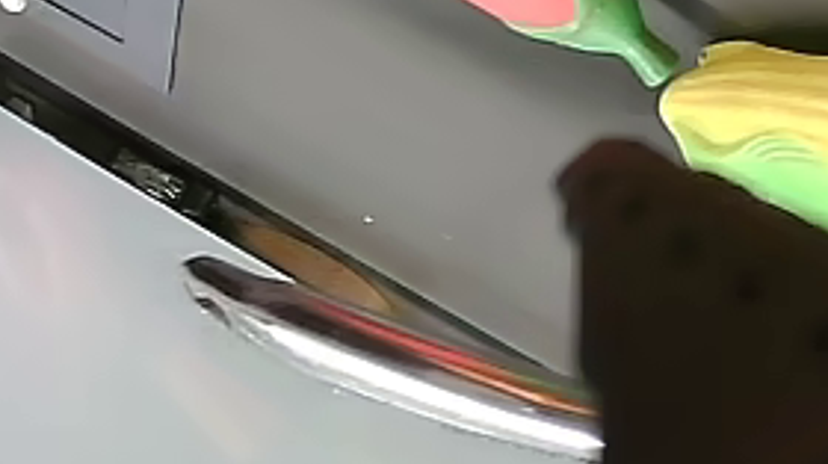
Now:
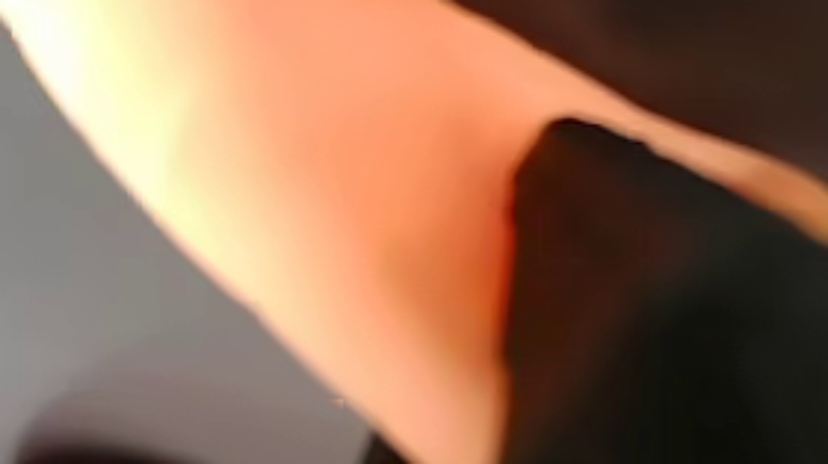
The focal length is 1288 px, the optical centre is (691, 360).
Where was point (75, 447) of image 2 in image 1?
out of view
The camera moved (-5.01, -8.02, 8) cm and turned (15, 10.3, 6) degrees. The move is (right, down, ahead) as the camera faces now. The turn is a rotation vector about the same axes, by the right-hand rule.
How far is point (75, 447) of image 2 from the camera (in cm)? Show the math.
Match in image 1: out of view, so can't triangulate
Depth by eye ≈ 20.9 cm
